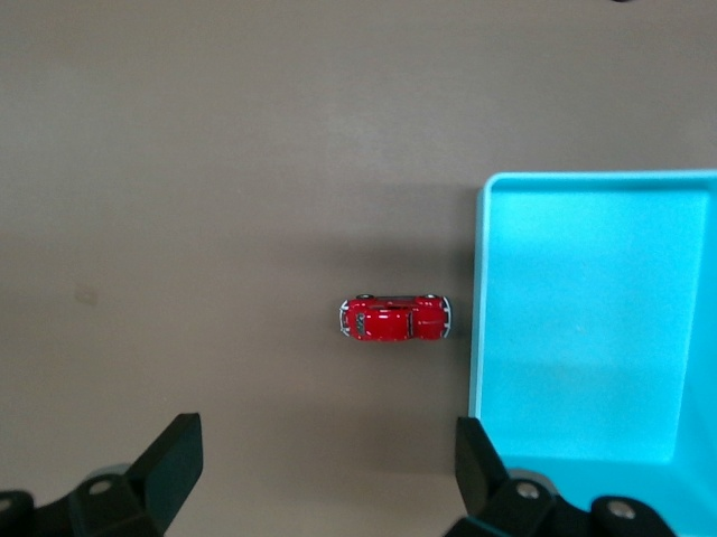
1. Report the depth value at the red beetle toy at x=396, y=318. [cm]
Maybe 43.0 cm.
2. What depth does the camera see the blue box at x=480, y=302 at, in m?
That's 0.369 m.
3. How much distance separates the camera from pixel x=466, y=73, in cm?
About 41.8 cm from the camera.
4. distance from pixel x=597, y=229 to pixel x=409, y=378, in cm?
approx 24.9 cm
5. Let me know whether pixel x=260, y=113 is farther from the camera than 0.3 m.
yes
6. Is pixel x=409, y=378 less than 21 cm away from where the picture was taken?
no
